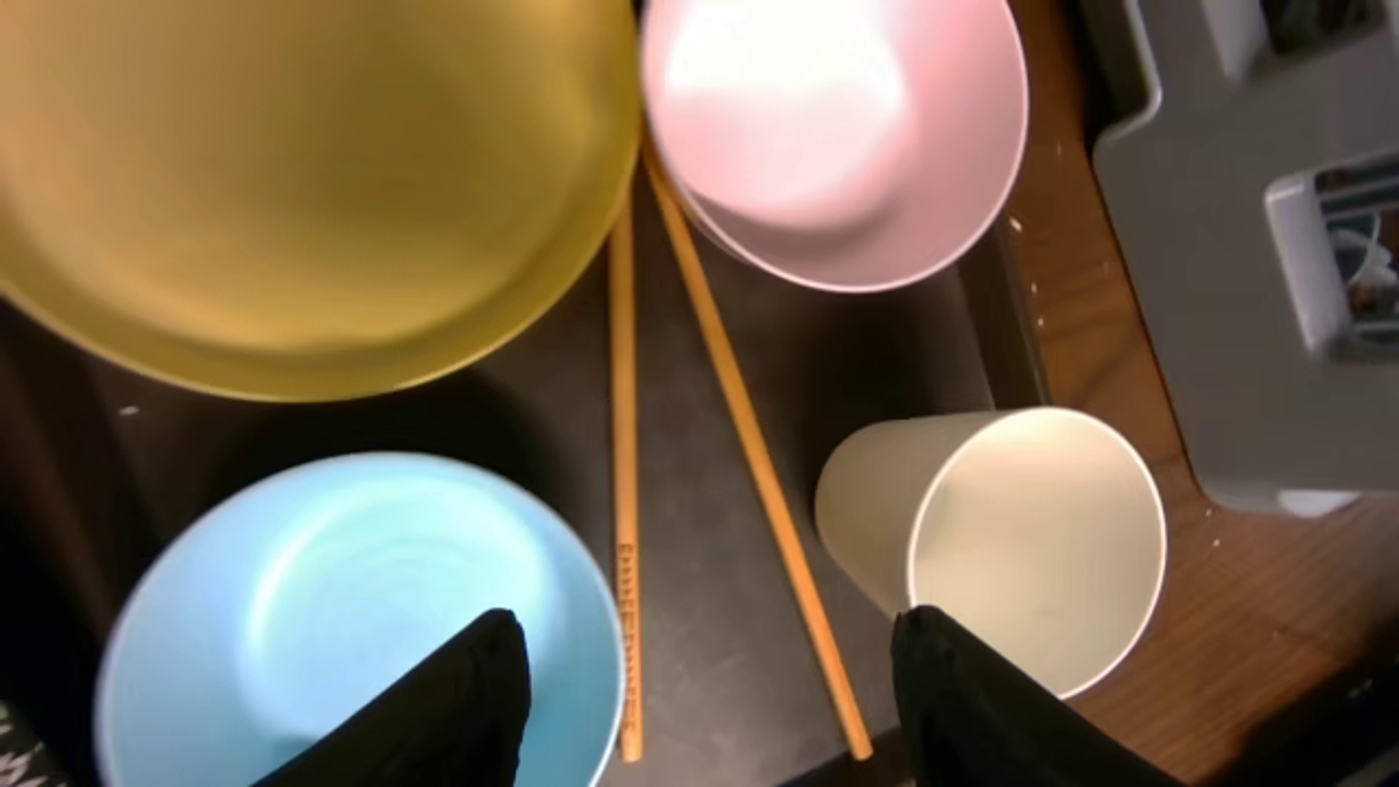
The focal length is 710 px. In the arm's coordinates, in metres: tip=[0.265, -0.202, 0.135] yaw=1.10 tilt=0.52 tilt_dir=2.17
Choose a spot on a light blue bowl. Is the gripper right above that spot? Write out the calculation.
Light blue bowl: pixel (357, 556)
Where the gripper would land: (584, 496)
Gap right in the picture ≈ -0.068 m
Gap up in the picture ≈ -0.017 m
Picture right, in the arm's axes = (cos(yaw), sin(yaw)) = (cos(1.10), sin(1.10)) = (0.454, 0.891)
Picture up, in the arm's axes = (-sin(yaw), cos(yaw)) = (-0.891, 0.454)
Move = gap right × picture right + gap up × picture up = -0.068 × (0.454, 0.891) + (-0.017) × (-0.891, 0.454) = (-0.016, -0.068) m
Target = tip + move = (0.265, -0.202) + (-0.016, -0.068) = (0.249, -0.270) m
Length of the move = √((-0.016)² + (-0.068)²) = 0.070 m
Lined up (within 0.02 m)? 0.070 ≥ 0.02, so no
